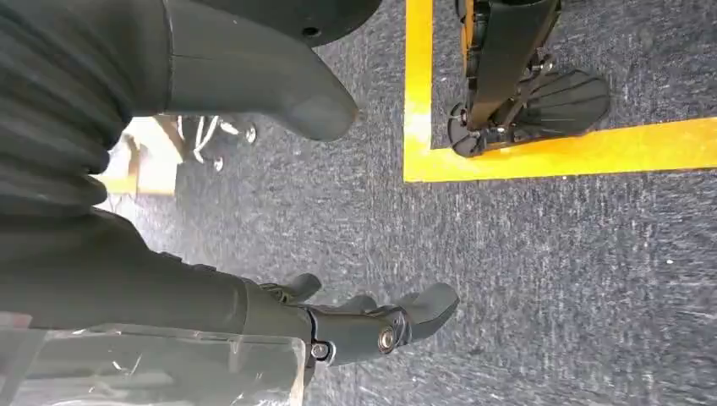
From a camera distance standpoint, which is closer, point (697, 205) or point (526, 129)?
point (697, 205)

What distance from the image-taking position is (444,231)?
0.669 metres

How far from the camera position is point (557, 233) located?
54.6 centimetres

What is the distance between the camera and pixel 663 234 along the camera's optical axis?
46.5 centimetres

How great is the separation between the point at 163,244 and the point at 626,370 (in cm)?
155.8

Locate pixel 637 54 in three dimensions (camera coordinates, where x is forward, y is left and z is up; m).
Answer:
(0.488, -0.376, 0.204)

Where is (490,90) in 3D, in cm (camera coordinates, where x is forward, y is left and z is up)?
(40.7, -14.7, 12.8)

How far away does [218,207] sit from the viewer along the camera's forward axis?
1.217 metres

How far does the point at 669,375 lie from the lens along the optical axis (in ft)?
1.504

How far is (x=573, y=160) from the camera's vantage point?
53.5cm

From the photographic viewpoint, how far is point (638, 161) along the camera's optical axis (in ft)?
1.590

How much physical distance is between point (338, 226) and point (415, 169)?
23.8 cm

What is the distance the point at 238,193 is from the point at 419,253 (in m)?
0.666

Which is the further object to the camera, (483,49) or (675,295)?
(675,295)

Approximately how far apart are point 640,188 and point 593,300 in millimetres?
167

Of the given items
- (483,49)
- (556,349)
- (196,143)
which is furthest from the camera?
(196,143)

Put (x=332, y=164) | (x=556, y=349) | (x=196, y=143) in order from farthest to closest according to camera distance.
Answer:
(x=196, y=143) > (x=332, y=164) > (x=556, y=349)

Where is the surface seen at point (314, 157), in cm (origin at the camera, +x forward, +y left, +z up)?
(91.3, 10.9, 12.0)

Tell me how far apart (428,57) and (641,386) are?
62.2 centimetres

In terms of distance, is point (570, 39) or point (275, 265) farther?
point (275, 265)

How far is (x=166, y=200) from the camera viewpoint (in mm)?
1496

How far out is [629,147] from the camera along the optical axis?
49.1cm

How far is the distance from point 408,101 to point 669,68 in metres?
0.403
